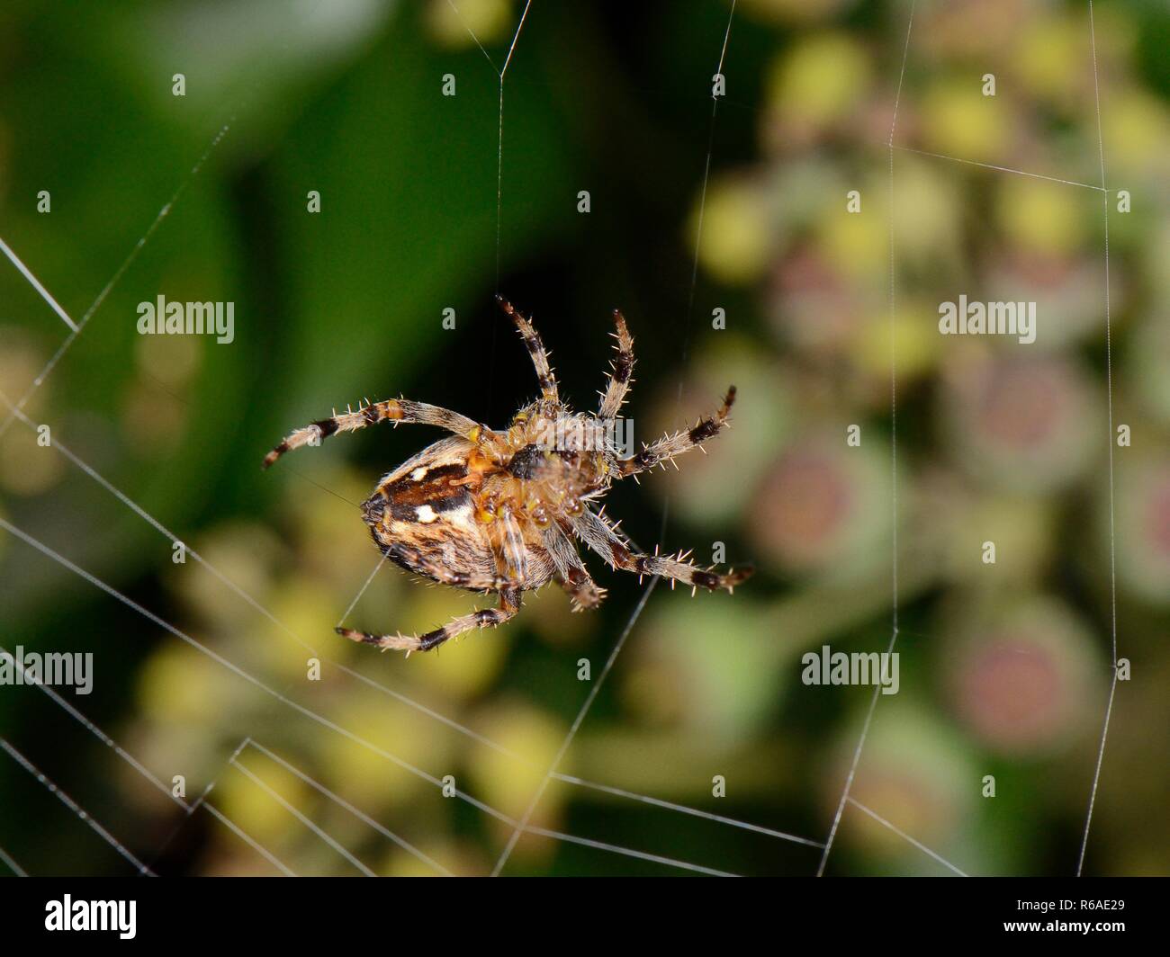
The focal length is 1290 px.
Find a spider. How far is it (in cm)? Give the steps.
Pixel: (513, 496)
Endpoints: (264, 465), (726, 423)
Apparent size = √((726 − 264)² + (465 − 423)²) = 464 px
Actual size ≈ 2.4 cm
Distance = focal length × actual size ÷ apparent size = 1290 × 2.4 ÷ 464 = 6.7 cm
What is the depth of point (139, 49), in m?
0.069
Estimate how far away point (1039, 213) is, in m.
0.060
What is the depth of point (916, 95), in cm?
6.3
